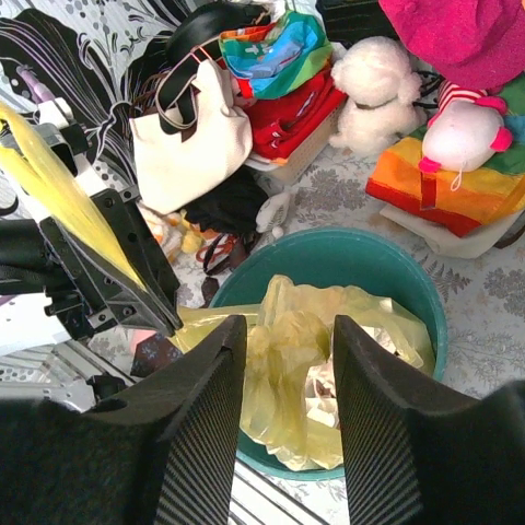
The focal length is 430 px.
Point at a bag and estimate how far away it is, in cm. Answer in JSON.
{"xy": [270, 60], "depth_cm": 78.6}
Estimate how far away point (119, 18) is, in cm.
80.8
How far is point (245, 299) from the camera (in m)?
0.477
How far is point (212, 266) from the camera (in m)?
0.849
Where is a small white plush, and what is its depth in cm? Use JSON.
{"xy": [375, 76], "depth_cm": 67.8}
